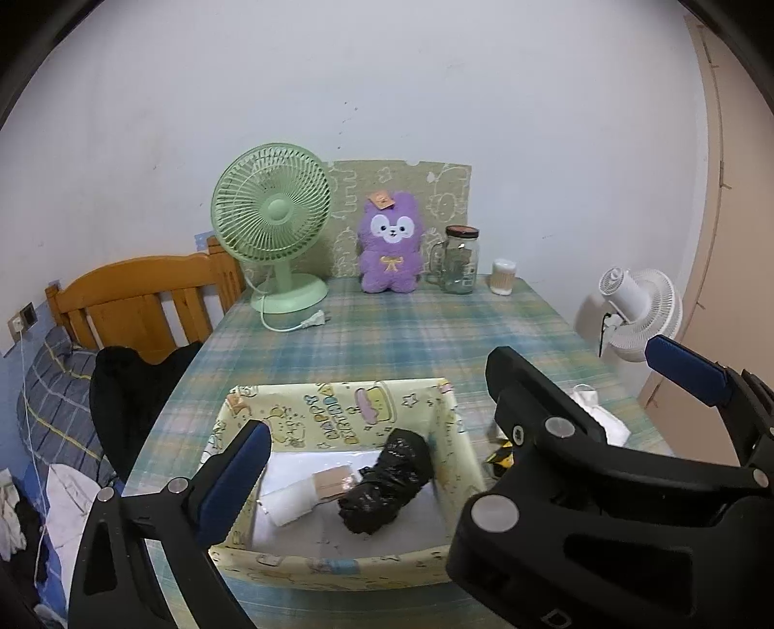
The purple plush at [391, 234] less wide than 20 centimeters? yes
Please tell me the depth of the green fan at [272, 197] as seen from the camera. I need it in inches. That's 16.0 inches.
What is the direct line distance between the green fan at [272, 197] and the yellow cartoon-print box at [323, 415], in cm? Just about 35.3 centimeters.
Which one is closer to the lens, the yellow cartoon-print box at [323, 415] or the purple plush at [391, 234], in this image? I'd say the yellow cartoon-print box.
